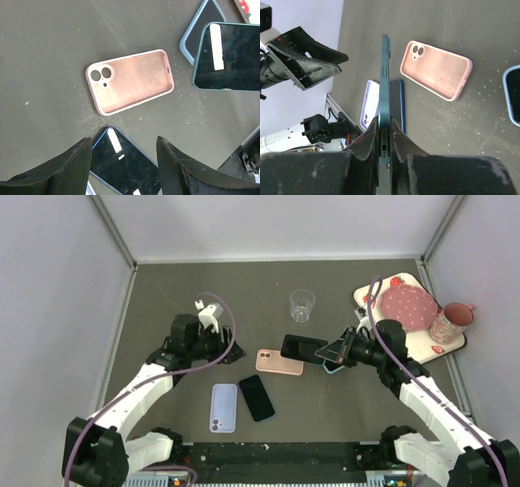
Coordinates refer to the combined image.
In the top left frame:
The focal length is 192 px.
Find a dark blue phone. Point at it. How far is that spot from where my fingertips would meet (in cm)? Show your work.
Where the fingertips would meet: at (123, 142), depth ≈ 14.9 cm
Dark blue phone: at (124, 168), depth ≈ 28.7 cm
Ahead = object depth − fingertip depth = 28.7 − 14.9 = 13.8 cm
Right of the fingertips ≈ 0.3 cm
Down from the fingertips ≈ 5.8 cm
Distance = √(ahead² + right² + down²) = √(13.8² + 0.3² + 5.8²) = 15.0 cm
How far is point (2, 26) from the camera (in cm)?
21.9
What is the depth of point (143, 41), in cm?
32.0
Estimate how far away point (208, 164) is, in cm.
40.0
